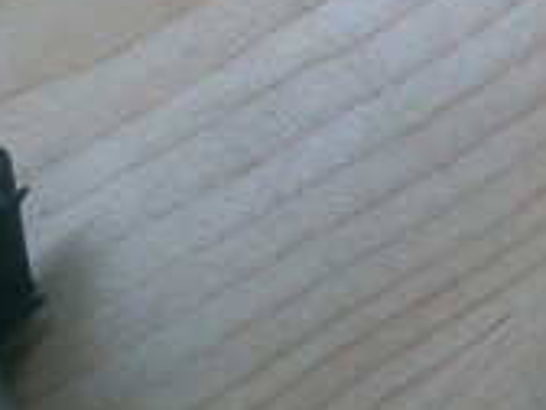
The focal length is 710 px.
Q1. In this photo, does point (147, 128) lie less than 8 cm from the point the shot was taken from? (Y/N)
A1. N

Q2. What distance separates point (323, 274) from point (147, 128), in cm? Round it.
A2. approx. 3 cm

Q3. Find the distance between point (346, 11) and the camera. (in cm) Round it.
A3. approx. 11 cm

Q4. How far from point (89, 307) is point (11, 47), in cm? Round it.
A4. approx. 4 cm

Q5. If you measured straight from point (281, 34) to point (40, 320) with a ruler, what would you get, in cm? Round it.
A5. approx. 6 cm

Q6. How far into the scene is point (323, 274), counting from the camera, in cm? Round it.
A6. approx. 10 cm

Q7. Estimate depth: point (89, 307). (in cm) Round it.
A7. approx. 10 cm

